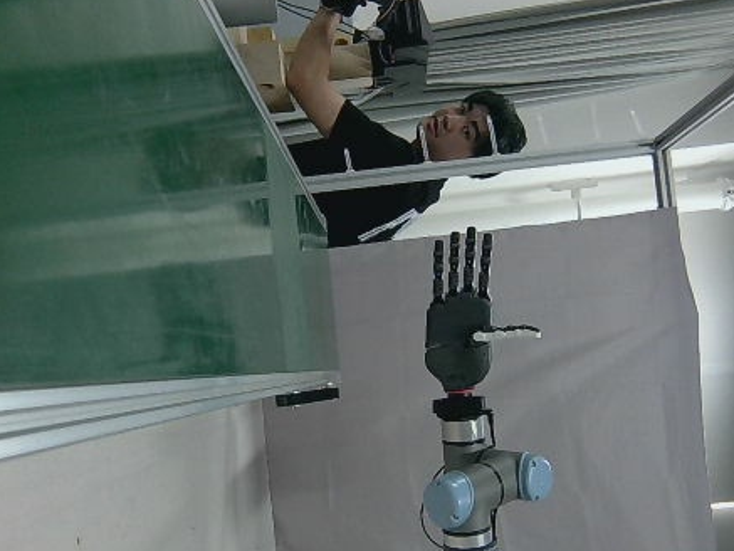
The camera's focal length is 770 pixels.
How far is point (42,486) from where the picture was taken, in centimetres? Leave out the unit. 65.1
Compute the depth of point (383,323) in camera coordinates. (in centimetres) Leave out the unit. 164.4
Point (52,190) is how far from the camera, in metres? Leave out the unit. 0.264
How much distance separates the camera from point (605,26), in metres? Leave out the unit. 2.815
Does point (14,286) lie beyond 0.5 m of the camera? No.
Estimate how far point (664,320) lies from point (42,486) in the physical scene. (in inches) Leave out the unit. 53.0
